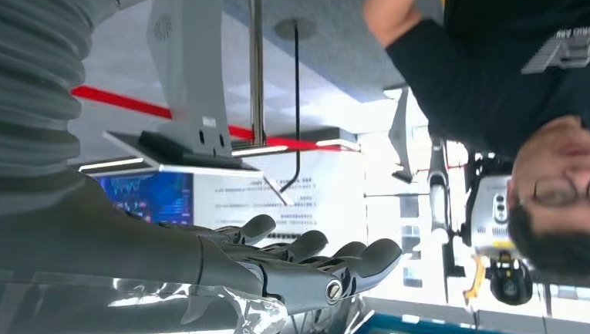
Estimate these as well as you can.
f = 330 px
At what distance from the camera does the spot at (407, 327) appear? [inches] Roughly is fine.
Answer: 140
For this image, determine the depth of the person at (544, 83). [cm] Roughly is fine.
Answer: 61
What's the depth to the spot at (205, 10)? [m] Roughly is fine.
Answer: 1.29
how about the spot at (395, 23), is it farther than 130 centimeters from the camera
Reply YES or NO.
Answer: NO
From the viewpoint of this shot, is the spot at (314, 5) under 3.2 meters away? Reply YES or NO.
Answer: YES
